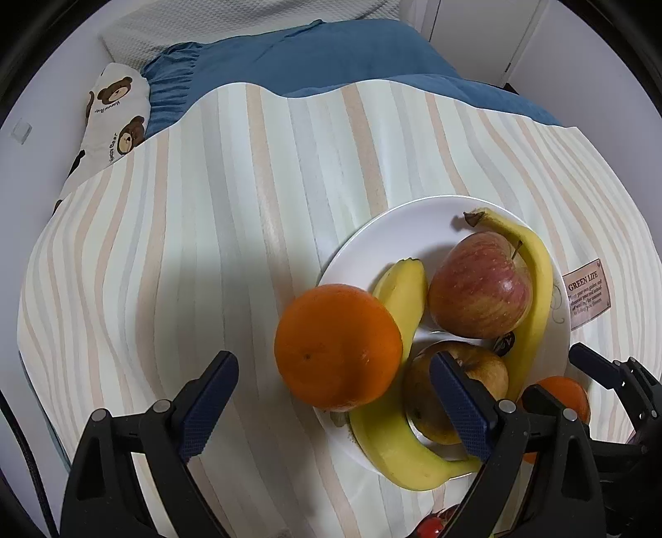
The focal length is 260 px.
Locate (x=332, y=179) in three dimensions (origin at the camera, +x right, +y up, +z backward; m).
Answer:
(-0.002, 0.071, -0.168)

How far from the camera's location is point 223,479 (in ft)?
0.391

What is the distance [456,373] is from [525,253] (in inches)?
4.23

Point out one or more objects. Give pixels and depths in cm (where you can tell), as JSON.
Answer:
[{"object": "banana", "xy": [404, 290], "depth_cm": 14.8}, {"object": "bear-print pillow", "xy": [116, 112]}]

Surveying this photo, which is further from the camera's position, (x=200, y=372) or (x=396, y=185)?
(x=396, y=185)

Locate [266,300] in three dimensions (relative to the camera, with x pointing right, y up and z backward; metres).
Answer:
(-0.041, -0.012, -0.148)

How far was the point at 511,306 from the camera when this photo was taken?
112mm

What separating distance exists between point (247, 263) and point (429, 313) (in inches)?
4.70

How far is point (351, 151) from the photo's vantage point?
16.8 cm

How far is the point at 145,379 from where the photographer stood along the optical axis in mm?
120

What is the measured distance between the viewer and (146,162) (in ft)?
0.512

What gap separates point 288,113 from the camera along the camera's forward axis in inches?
6.29

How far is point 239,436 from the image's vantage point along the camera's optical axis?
12.7cm

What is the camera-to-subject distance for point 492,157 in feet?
0.605

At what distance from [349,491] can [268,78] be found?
3.291ft

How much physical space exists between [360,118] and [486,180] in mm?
119

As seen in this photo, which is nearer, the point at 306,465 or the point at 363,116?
the point at 306,465

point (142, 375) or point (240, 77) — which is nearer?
point (142, 375)
